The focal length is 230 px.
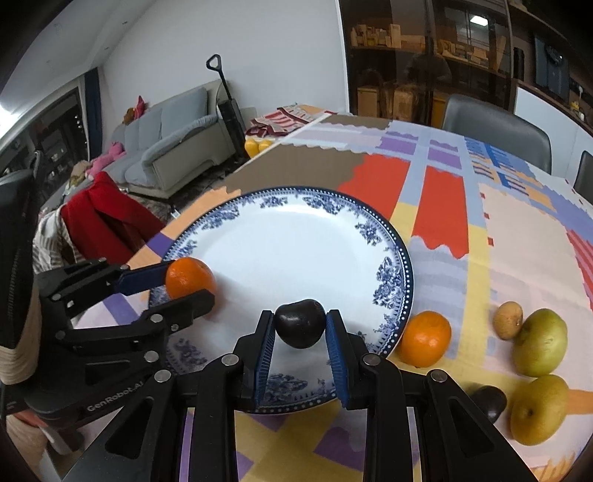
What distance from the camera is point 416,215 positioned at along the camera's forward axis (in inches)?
8.40

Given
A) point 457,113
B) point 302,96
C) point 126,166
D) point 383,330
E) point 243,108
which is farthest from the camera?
point 126,166

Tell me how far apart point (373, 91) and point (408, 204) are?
111.5cm

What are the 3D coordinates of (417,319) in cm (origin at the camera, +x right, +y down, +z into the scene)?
(6.9, 3.7, 11.9)

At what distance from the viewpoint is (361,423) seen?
102mm

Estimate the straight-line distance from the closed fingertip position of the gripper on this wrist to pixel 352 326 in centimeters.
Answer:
3.5

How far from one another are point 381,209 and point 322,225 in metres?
0.07

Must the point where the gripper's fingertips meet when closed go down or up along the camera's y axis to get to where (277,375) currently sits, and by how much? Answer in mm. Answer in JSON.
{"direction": "down", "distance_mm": 34}

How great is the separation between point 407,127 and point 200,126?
1648mm

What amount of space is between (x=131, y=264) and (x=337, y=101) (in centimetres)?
155.1

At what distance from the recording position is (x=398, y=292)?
14.5 cm

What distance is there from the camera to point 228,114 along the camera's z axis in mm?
1479

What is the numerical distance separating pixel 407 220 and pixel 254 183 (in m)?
0.20

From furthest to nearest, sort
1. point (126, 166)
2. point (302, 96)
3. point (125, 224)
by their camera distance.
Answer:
point (126, 166)
point (302, 96)
point (125, 224)

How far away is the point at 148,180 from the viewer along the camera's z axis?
1.40m

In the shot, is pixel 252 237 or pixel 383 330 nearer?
pixel 383 330

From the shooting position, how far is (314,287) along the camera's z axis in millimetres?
168

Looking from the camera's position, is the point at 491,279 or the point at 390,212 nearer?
the point at 491,279

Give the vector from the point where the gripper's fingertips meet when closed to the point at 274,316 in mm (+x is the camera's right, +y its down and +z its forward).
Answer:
(-15, -4, -10)

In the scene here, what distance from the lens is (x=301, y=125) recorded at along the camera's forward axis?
1.15 metres

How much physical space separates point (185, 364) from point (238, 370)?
0.274 ft

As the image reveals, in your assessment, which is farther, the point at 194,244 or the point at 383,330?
the point at 194,244

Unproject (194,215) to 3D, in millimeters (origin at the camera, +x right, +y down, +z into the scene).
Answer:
(-130, -50, 257)

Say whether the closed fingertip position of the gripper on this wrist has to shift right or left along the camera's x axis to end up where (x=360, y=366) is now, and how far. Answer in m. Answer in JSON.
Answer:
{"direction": "right", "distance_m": 0.020}

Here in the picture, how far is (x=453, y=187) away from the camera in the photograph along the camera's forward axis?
245mm

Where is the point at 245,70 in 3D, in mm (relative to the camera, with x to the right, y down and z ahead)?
(-426, -1452, 1321)

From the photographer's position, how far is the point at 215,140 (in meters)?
1.68
